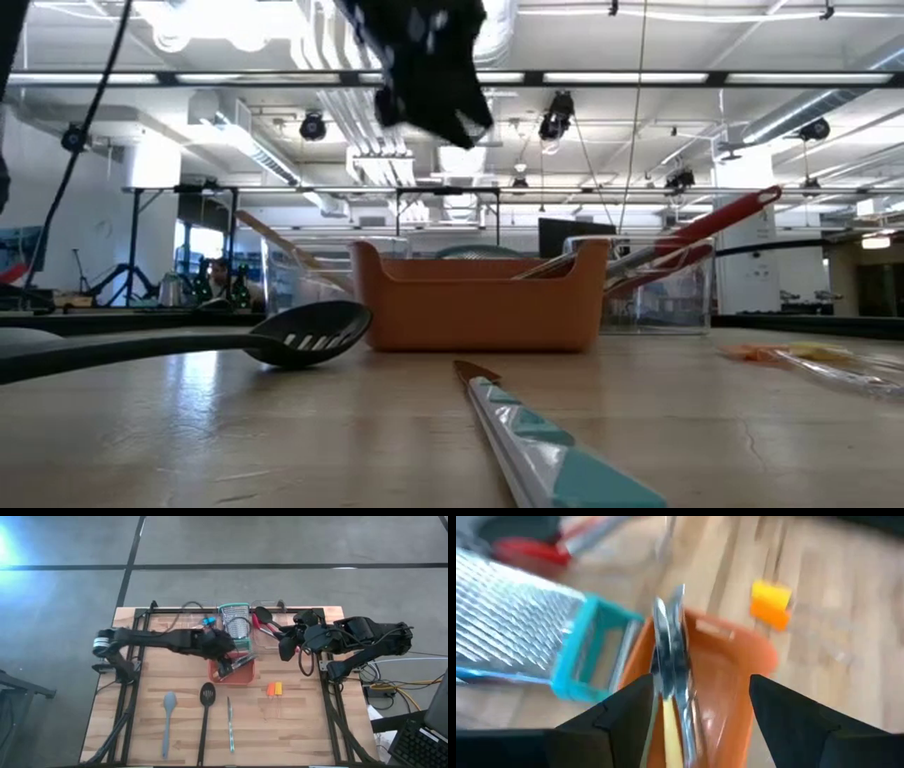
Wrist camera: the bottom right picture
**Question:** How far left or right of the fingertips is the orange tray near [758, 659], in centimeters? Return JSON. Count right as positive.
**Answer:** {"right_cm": 7}

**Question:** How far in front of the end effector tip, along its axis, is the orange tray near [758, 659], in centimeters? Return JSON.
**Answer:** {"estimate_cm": 14}

